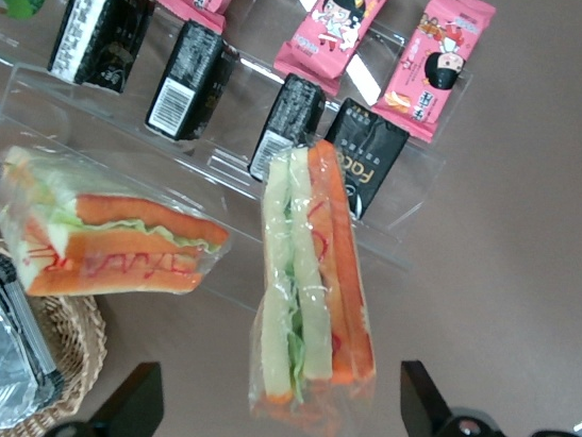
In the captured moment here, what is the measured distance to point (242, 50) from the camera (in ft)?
1.294

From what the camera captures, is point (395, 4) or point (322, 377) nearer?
point (322, 377)

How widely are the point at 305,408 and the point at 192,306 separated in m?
0.294

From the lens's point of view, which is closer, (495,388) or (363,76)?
(363,76)

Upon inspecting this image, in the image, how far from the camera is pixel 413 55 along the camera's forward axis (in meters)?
0.324

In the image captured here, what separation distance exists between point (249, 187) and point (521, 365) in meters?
0.351

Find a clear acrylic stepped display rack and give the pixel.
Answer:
(221,150)

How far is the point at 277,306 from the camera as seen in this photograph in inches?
7.71

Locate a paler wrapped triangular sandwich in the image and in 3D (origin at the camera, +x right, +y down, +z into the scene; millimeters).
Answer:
(104, 236), at (-82, 8, 185)

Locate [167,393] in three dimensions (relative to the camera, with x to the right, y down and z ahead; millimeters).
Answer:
(-140, 199, 466)

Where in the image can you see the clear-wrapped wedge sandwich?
(312, 289)

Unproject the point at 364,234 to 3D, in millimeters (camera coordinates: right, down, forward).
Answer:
(75, 16, 418)

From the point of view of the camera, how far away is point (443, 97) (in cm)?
32.8

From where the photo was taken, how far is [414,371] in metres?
0.125

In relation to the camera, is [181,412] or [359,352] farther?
[181,412]

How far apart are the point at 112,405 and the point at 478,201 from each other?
1.257 ft

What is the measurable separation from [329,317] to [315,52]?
0.744ft

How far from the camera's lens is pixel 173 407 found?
0.469 metres

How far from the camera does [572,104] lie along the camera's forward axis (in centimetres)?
38.4

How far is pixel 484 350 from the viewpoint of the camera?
43.0 centimetres
